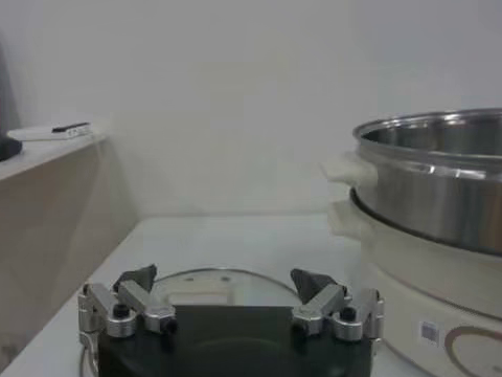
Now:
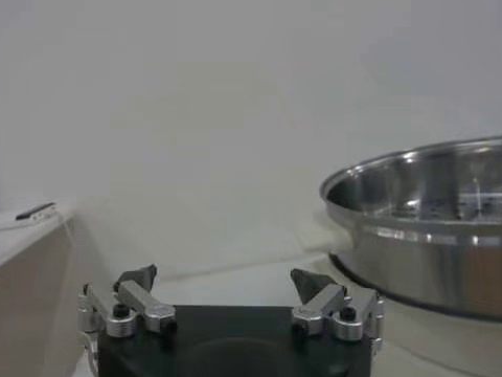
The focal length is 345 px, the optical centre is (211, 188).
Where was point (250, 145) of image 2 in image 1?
[288, 92]
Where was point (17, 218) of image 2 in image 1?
[53, 130]
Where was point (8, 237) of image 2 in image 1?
[44, 145]
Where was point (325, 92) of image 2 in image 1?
[375, 48]
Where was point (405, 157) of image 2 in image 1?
[446, 118]
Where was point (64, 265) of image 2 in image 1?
[90, 185]
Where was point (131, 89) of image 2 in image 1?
[177, 18]
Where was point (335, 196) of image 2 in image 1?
[368, 137]
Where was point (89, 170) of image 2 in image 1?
[125, 96]
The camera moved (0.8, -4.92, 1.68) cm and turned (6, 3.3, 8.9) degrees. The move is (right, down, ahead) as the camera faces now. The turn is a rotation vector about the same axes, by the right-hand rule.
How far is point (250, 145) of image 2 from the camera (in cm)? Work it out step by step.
Match in image 1: (288, 92)
Lens distortion: small
Corrected for the turn = (288, 92) rotated by (-6, -3.3, -8.9) degrees = (253, 122)
Disparity in y = 122 − 145 = -23 px
Pixels from centre = 122 − 188 = -66 px
Depth = (focal length × move down − pixels from centre × move ahead) / disparity = (345 × (-4.92) − (-66) × 1.68) / (-23) = (-1697.4 − (-110.88)) / (-23) = -1586.52 / (-23) = 69.0 cm
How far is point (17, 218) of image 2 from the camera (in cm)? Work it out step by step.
Match in image 1: (53, 130)
Lens distortion: small
Corrected for the turn = (53, 130) rotated by (-6, -3.3, -8.9) degrees = (25, 192)
Disparity in y = 192 − 218 = -26 px
Pixels from centre = 192 − 188 = 4 px
Depth = (focal length × move down − pixels from centre × move ahead) / disparity = (345 × (-4.92) − 4 × 1.68) / (-26) = (-1697.4 − 6.72) / (-26) = -1704.12 / (-26) = 65.5 cm
